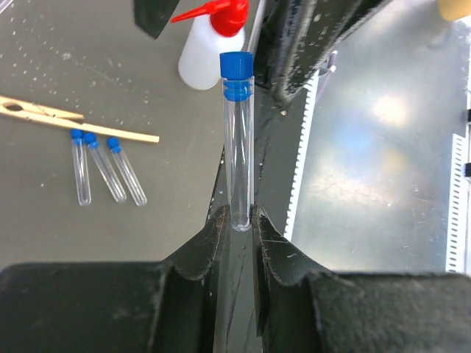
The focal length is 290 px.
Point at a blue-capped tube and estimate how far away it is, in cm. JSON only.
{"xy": [238, 62], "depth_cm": 10.2}
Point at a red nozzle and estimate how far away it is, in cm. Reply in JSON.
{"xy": [229, 14], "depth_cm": 27.1}
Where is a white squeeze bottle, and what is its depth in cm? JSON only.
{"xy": [216, 33], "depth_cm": 29.4}
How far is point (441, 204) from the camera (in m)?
0.552
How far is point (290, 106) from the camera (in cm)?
44.7
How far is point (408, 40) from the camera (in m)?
0.581
